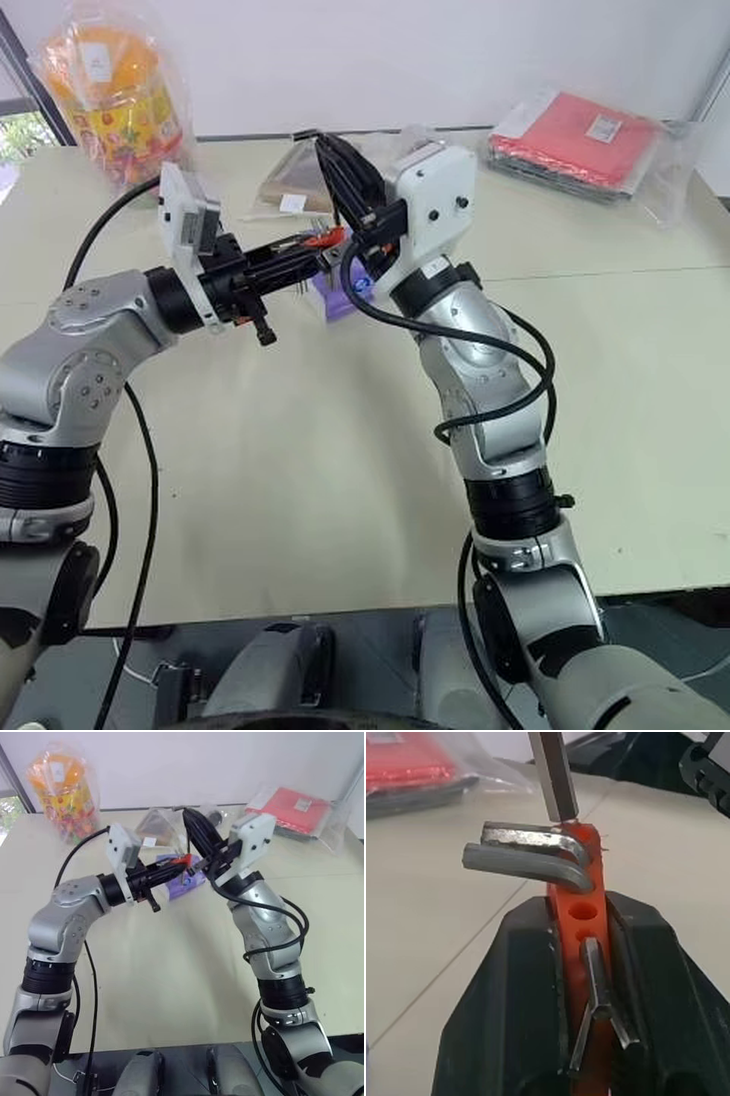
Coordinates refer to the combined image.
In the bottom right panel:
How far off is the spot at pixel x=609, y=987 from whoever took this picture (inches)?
2.9 in
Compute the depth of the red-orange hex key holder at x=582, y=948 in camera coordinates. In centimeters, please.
7.8 cm
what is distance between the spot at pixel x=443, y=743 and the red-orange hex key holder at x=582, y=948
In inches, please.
24.3 in
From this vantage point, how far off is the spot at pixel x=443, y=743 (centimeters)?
64.0 cm
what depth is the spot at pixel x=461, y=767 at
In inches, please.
23.8 in
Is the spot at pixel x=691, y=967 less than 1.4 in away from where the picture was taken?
no
